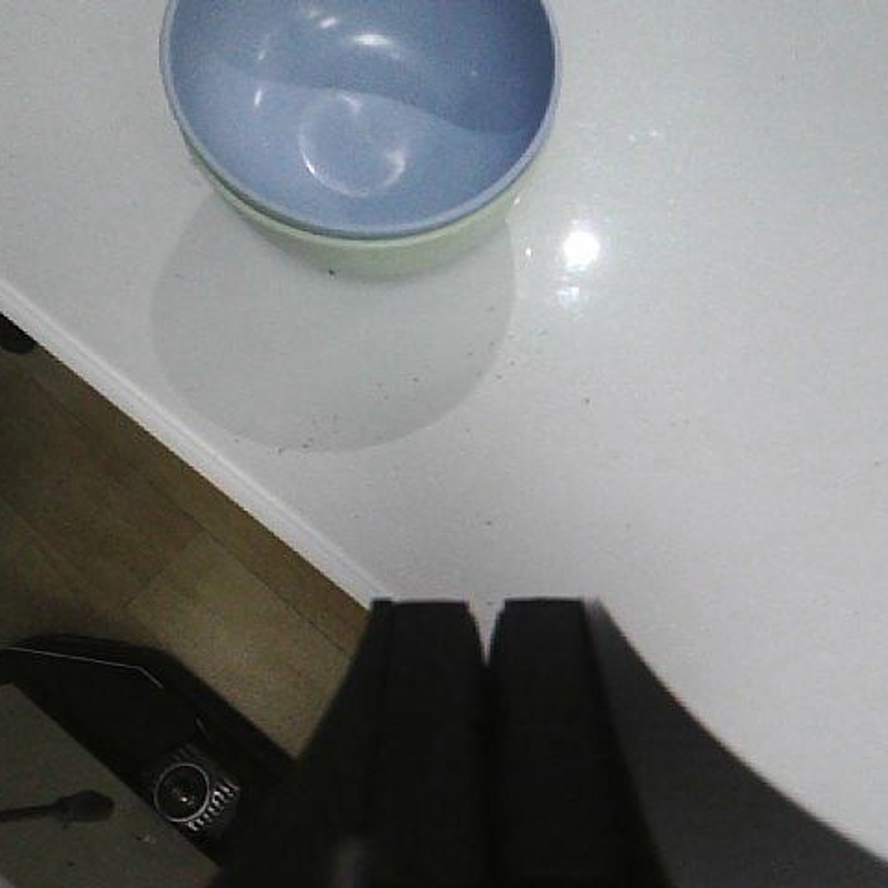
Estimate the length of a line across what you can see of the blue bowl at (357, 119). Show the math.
Real size ≈ 12.4 cm
Edge pixels: (176, 119), (550, 119)
Size in pixels = 550 - 176 = 374 px
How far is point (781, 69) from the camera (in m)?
0.41
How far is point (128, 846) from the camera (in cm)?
76.6
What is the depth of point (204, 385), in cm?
34.4
